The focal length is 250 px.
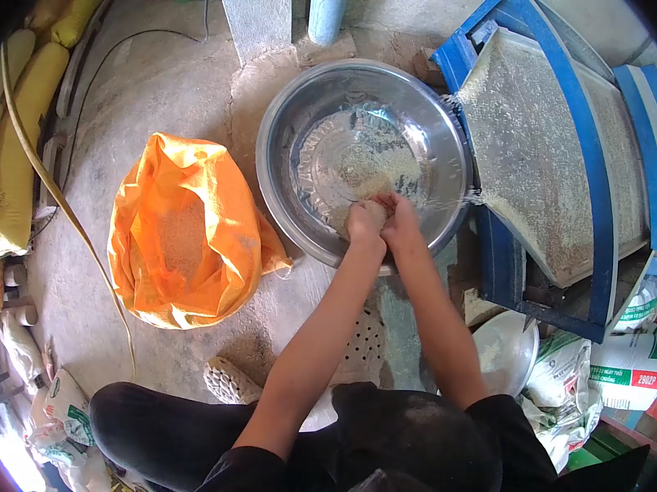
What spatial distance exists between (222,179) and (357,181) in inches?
11.39

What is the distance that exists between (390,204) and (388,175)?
0.086 metres

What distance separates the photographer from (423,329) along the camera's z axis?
14.40 inches

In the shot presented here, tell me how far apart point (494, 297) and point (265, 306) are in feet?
1.709

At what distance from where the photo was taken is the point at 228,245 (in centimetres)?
37.6

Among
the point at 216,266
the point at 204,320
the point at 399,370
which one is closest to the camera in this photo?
the point at 204,320

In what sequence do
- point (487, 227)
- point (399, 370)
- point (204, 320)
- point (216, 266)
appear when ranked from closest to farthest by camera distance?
point (204, 320), point (487, 227), point (216, 266), point (399, 370)

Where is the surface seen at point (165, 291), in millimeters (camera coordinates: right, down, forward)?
(-395, 107, 509)

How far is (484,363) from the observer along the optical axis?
623 millimetres

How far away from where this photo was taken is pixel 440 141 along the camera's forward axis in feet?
1.604

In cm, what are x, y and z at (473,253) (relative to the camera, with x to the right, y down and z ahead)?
(37.9, 1.9, 58.3)

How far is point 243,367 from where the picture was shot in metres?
0.592

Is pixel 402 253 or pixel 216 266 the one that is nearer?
pixel 402 253

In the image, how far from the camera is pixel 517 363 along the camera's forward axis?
0.578 metres

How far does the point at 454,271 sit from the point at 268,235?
45.9 cm

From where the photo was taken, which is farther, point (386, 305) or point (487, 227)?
point (386, 305)

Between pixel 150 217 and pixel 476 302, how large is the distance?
2.707 feet

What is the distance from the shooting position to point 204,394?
1.864 ft

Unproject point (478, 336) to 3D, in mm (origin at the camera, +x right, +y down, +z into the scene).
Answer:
(452, 271, 626)

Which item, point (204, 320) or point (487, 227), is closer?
point (204, 320)

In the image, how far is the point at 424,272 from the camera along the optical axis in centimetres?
38.0

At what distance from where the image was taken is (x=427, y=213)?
1.680 ft

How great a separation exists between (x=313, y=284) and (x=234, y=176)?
11.38 inches
